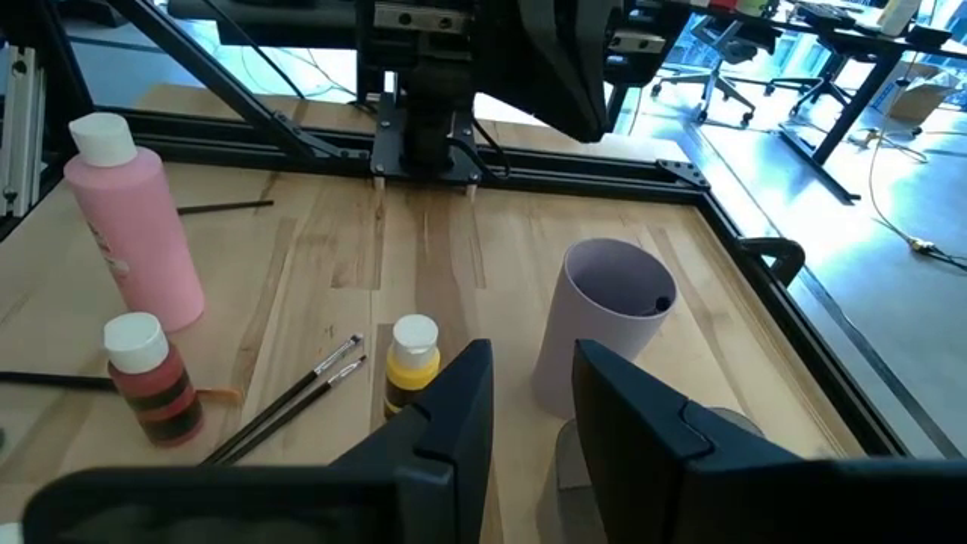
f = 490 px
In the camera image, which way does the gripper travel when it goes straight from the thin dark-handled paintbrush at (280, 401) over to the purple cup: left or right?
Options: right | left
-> right
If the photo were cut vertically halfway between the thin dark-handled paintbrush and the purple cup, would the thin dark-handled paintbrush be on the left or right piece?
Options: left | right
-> left
